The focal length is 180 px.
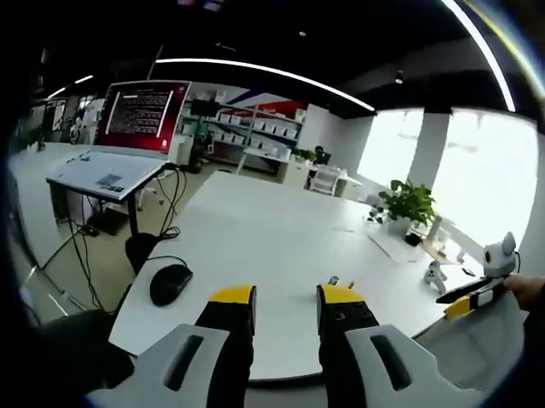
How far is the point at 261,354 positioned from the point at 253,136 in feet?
17.455

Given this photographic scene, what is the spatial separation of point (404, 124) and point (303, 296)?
14.124 feet

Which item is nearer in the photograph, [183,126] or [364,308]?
[364,308]

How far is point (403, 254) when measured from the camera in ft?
2.331

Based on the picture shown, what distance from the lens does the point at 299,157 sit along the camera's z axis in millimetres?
3599

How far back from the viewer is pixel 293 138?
513.6 centimetres

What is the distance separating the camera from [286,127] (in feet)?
16.630

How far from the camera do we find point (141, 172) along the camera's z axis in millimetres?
319

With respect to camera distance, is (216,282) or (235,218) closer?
(216,282)

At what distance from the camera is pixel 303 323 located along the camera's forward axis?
0.299 meters

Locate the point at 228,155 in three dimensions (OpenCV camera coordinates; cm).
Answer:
(-157.4, -150.1, 492.5)

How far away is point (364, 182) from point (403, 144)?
4.534 ft

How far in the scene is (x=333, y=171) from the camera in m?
3.324

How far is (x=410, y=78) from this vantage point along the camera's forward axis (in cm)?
206.8

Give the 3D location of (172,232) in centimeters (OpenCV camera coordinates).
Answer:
(-31.0, 7.2, 43.5)

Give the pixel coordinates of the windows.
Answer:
(478,170)

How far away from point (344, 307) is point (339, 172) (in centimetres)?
344.4

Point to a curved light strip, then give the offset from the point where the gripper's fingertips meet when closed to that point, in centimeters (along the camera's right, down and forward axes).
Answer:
(266,68), offset (-42.2, -354.6, 343.1)

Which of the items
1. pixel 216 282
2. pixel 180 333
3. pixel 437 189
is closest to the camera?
pixel 180 333
